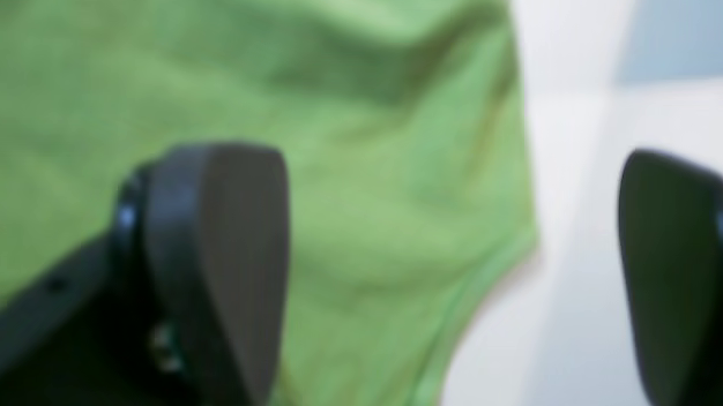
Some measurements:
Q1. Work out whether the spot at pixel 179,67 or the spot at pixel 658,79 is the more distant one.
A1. The spot at pixel 658,79

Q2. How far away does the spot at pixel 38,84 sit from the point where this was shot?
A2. 20.2cm

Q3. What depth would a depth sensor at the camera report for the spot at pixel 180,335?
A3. 8.0cm

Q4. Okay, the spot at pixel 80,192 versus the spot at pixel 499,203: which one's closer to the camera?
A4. The spot at pixel 80,192

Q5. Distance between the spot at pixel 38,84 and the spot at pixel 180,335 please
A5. 15.0cm

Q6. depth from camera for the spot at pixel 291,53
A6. 22.4cm

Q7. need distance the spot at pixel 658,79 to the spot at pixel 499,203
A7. 10.1cm

